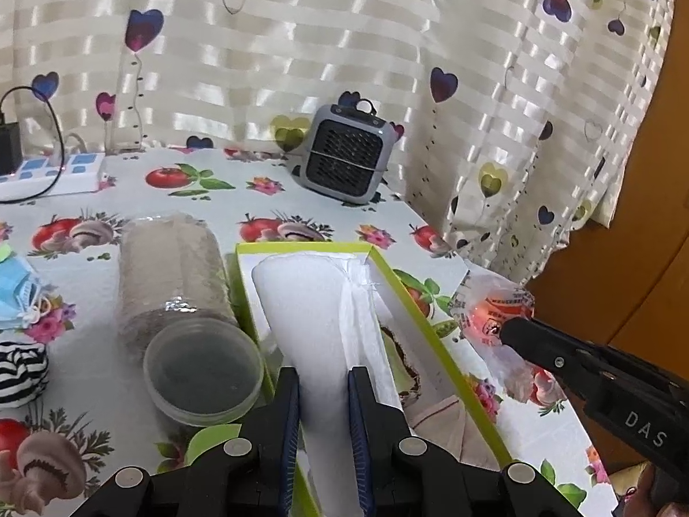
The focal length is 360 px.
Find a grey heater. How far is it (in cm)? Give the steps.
Pixel: (347, 154)
Edge pixels: (304, 137), (386, 169)
Size in the image = sqrt((386 - 304)^2 + (169 - 137)^2) = 88 px
Real size: about 12.5 cm
Distance = focal length * real size / size in the image = 360 * 12.5 / 88 = 51.1 cm
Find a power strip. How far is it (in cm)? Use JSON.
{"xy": [27, 178], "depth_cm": 33.3}
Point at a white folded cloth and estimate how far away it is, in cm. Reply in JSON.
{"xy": [315, 310], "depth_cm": 12.7}
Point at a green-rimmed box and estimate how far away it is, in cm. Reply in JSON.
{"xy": [442, 351], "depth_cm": 28.7}
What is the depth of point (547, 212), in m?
0.772
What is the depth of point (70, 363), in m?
0.218
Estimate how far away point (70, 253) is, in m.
0.297
